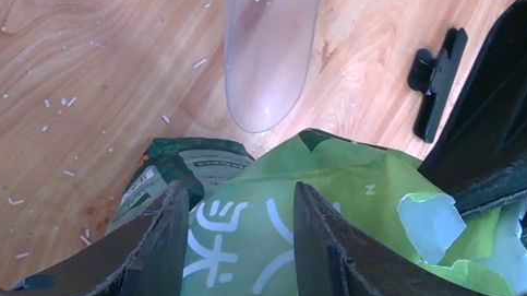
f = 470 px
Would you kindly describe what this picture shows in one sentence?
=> Two black gripper fingers are positioned over a crumpled green packet with white markings, which lies on a wooden surface scattered with small pale bits, near a translucent pinkish object with a rounded end and some black items.
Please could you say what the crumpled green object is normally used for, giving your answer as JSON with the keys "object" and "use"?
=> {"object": "green packet", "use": "holding and packaging a product"}
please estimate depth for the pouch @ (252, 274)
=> 14.7 centimeters.
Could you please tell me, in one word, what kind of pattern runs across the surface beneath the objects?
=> Woodgrain
